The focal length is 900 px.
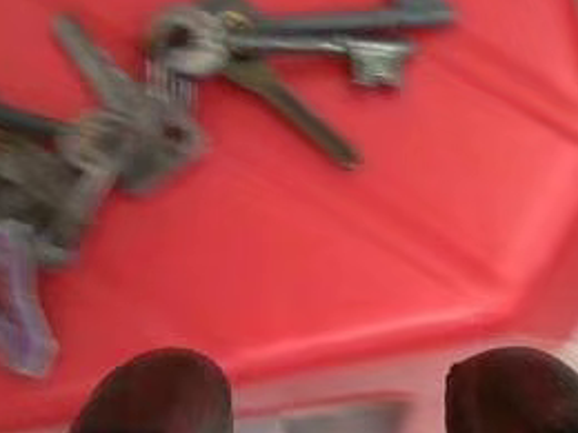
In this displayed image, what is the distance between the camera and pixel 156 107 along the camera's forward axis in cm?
21.7

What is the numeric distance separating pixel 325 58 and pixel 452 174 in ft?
0.139

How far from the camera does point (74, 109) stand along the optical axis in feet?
0.725

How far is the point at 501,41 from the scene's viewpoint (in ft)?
0.749

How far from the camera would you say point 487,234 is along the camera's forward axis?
21.6 centimetres

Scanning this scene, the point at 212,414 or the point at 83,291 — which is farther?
the point at 83,291

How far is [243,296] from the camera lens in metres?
0.210

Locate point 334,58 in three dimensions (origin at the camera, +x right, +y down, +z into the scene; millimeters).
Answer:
(11, -38, 226)

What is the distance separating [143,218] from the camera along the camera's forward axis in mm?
213

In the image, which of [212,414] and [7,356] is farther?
[7,356]

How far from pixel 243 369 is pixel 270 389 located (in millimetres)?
14

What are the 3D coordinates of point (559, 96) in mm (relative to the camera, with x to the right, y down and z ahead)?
(67, -29, 226)

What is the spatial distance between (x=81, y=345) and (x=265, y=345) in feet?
0.141

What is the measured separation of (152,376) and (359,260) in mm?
128

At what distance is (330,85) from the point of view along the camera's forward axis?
224mm

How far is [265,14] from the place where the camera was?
0.752 feet

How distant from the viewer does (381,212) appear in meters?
0.215

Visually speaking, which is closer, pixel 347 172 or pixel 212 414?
pixel 212 414

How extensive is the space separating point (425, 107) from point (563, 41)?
41mm

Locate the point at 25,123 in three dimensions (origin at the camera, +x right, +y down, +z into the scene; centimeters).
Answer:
(-6.2, -2.1, 21.3)

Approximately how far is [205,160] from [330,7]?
0.051 m
